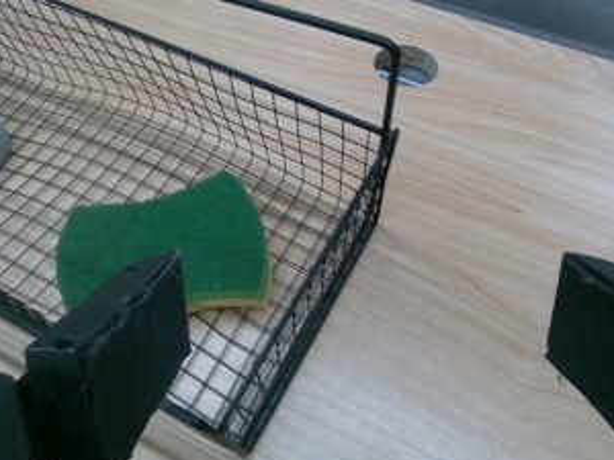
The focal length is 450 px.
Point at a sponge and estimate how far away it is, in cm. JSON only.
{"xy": [199, 221], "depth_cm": 22.6}
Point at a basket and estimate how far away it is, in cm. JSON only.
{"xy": [132, 115], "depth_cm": 29.8}
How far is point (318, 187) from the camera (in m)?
0.275
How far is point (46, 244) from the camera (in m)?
0.249
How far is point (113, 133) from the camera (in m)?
0.293
